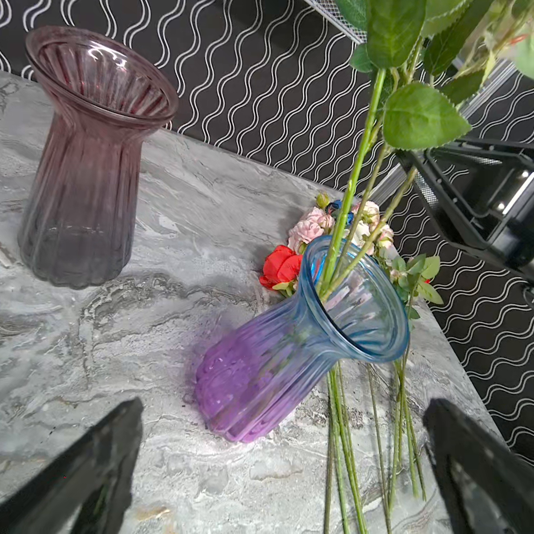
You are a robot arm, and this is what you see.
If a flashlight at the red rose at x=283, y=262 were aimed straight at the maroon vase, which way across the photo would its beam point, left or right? left
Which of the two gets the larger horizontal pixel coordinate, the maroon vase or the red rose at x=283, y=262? the red rose
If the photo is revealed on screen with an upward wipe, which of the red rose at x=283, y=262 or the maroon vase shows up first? the red rose
